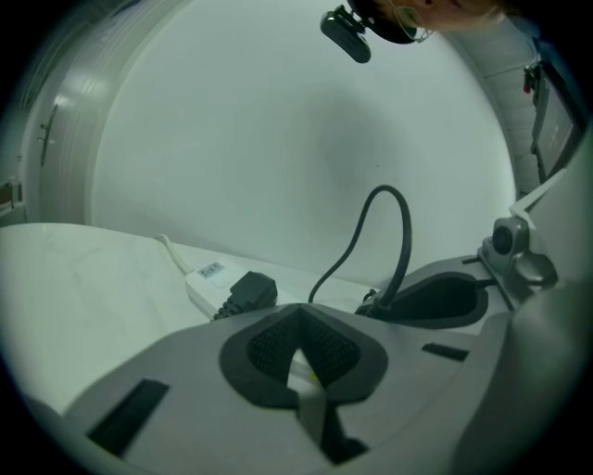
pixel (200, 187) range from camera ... 0.24 m
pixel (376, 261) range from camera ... 0.27 m
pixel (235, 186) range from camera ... 0.24 m
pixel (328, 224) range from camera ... 0.26 m
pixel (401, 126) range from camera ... 0.19 m
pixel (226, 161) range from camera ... 0.22 m
